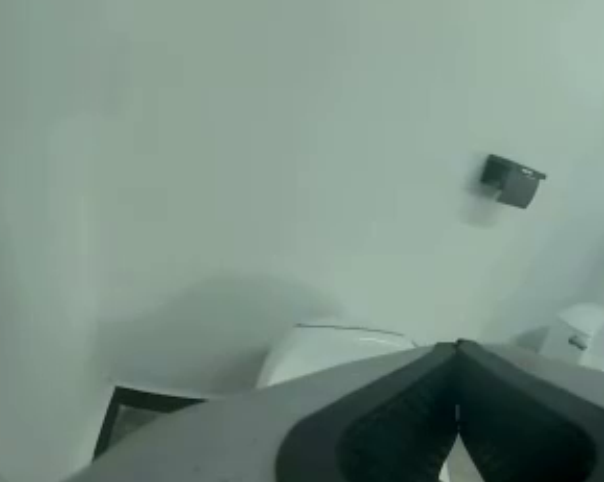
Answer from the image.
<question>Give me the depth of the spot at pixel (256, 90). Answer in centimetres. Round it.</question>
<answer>approx. 72 centimetres</answer>
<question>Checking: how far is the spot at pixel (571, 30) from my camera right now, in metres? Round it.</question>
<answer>approx. 0.62 metres</answer>
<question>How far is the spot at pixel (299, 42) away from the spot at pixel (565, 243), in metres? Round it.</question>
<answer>approx. 1.20 metres</answer>
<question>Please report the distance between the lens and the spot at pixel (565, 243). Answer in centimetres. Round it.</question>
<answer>approx. 97 centimetres</answer>
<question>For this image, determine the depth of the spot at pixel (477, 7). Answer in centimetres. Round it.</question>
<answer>approx. 62 centimetres</answer>
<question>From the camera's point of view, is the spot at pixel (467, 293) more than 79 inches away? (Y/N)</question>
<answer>N</answer>
